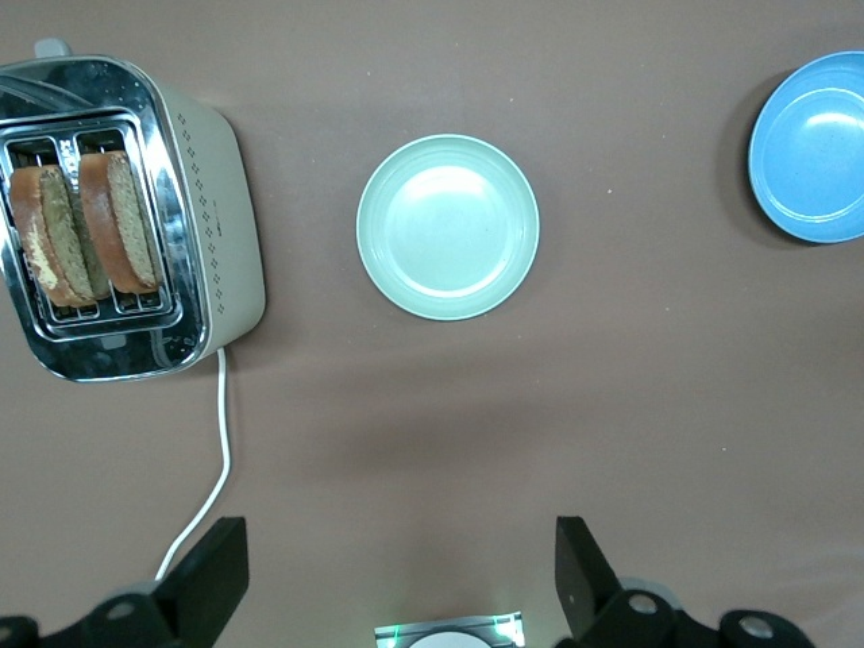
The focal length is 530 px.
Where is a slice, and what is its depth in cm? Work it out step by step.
Position in the image: (105, 182)
Opposite edges: (96, 154), (138, 293)
Apparent size = sqrt((138 - 96)^2 + (293 - 154)^2) = 145 px
True size ≈ 10.4 cm
Depth = focal length * true size / apparent size = 530 * 10.4 / 145 = 38.0 cm
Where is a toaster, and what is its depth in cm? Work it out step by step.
Position in the image: (70, 107)
Opposite edges: (101, 55), (147, 377)
Apparent size = sqrt((147 - 101)^2 + (377 - 55)^2) = 325 px
True size ≈ 24.7 cm
Depth = focal length * true size / apparent size = 530 * 24.7 / 325 = 40.3 cm
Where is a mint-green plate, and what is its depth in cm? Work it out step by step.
Position in the image: (448, 219)
Opposite edges: (447, 135), (447, 319)
Apparent size = 319 - 135 = 184 px
True size ≈ 19.8 cm
Depth = focal length * true size / apparent size = 530 * 19.8 / 184 = 57.0 cm
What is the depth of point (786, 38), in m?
0.561
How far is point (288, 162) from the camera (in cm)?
57.3
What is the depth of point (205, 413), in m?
0.625
